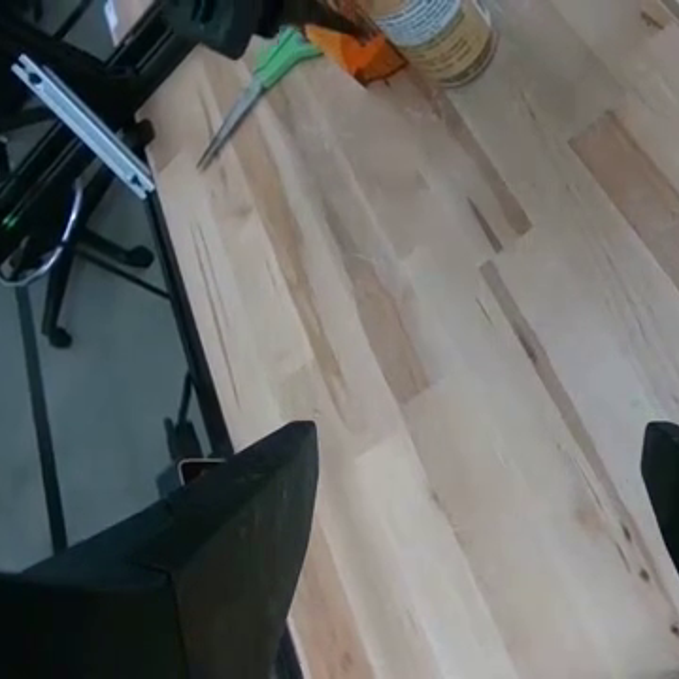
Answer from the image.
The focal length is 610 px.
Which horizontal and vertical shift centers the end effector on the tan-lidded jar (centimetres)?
0.6 cm to the left, 9.4 cm up

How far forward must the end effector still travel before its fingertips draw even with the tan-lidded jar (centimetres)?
31.8 cm

